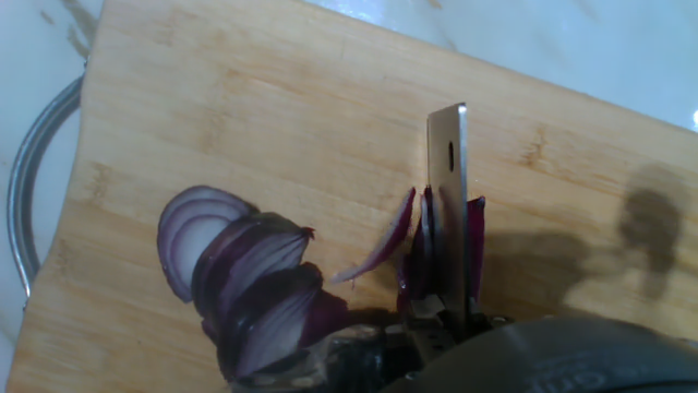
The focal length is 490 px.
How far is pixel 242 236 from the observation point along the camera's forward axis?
0.204 metres

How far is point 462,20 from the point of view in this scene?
237mm

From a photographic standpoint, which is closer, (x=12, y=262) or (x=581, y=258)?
(x=581, y=258)

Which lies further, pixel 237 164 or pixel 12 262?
pixel 12 262

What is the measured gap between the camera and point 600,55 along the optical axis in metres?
0.237

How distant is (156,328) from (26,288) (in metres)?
0.072

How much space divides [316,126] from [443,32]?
0.253 feet

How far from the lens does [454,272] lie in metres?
0.158

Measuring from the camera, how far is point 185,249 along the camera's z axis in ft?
0.694

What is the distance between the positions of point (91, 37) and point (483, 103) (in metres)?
0.190

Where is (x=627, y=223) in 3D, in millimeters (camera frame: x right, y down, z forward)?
(124, 11, 227)

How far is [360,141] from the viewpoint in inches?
8.87

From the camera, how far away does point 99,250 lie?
23.4cm

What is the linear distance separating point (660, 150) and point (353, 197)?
5.48 inches

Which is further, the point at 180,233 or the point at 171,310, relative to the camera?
the point at 171,310

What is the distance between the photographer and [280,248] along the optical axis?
214 mm

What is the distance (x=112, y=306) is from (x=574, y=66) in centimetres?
24.9

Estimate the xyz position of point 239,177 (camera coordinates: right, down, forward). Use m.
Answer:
(-0.054, -0.010, 0.228)

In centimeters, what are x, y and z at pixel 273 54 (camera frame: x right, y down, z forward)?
(-3.7, -6.5, 22.1)

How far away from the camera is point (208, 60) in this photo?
22.2 cm

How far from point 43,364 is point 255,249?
0.432 feet
